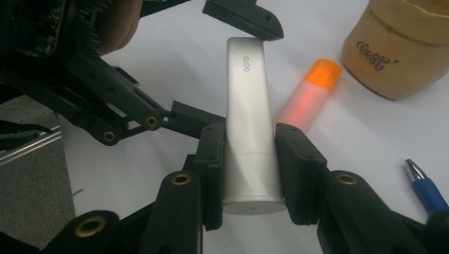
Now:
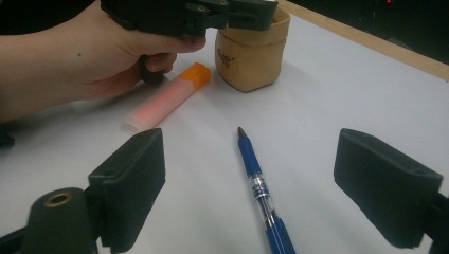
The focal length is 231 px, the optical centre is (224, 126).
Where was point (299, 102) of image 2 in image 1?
out of view
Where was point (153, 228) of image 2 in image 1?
out of view
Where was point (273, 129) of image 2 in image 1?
out of view
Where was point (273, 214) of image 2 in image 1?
out of view
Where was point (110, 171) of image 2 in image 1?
on the gripper
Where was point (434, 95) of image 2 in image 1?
out of view
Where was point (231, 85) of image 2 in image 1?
[372, 90]
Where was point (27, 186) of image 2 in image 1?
hidden
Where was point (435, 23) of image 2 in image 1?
out of view
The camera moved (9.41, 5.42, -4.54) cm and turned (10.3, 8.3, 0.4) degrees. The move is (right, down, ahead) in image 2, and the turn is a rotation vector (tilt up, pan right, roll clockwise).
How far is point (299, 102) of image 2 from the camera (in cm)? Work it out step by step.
In image 1: out of view, so can't triangulate
Estimated depth ≈ 25.9 cm
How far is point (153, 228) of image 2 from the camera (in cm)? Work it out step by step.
In image 1: out of view, so can't triangulate
Estimated depth ≈ 15.9 cm
